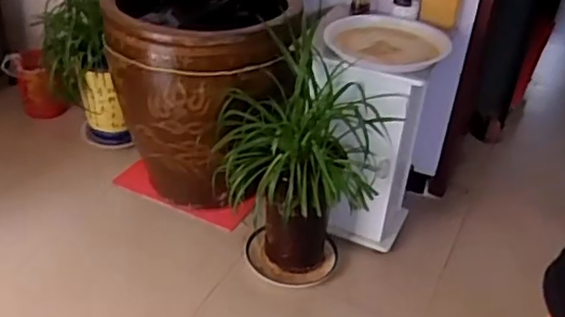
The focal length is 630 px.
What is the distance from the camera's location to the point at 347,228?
2066 millimetres

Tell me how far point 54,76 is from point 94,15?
0.290 m

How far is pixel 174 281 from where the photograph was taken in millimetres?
2048

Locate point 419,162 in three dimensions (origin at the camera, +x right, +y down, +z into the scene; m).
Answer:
(0.456, 0.013, 2.130)

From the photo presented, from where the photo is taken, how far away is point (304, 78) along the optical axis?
5.585 ft

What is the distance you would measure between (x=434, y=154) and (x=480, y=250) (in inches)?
14.00

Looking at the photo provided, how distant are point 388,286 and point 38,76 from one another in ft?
5.749

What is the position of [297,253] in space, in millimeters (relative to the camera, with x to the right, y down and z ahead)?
(48, 310, 2034)

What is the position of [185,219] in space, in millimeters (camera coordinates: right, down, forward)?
(-345, 216, 2203)

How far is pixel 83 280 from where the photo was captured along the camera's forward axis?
203.5cm

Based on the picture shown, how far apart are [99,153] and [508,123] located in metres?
1.673

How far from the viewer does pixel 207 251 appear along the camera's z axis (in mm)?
2120

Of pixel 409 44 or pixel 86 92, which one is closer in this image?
pixel 409 44

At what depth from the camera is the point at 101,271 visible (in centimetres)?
206.8

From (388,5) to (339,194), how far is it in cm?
62.9

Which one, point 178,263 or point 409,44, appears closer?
point 409,44

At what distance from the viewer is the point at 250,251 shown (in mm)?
2011

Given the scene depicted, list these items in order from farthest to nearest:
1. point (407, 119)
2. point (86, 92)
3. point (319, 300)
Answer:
point (86, 92), point (319, 300), point (407, 119)

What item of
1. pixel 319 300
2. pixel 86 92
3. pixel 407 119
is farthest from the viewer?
pixel 86 92

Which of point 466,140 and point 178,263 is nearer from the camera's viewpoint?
point 178,263

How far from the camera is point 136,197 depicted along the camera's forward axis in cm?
236.2

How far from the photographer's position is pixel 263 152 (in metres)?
1.781

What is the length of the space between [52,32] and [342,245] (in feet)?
4.577
